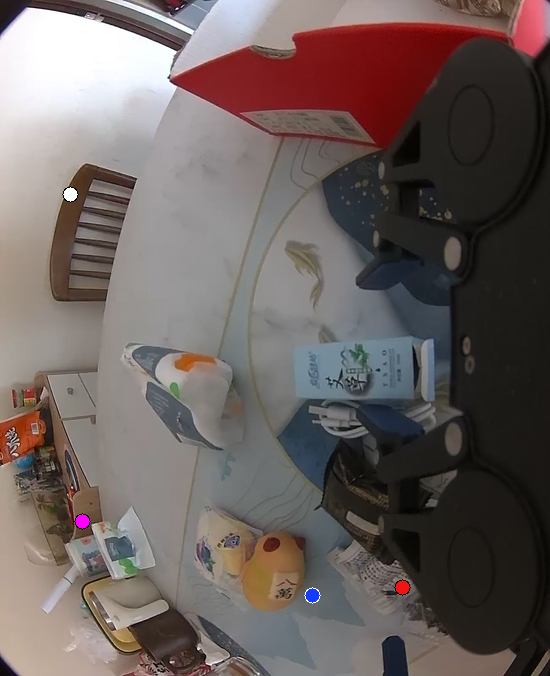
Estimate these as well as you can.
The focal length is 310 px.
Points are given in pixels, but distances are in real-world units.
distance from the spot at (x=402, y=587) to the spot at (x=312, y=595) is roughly 10 centimetres
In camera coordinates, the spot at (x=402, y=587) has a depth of 15 centimetres.
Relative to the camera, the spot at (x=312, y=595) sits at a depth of 21 centimetres.
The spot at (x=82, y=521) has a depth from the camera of 54 centimetres.
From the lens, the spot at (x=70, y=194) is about 71 centimetres away.
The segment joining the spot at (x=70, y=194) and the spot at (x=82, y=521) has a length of 92 centimetres.
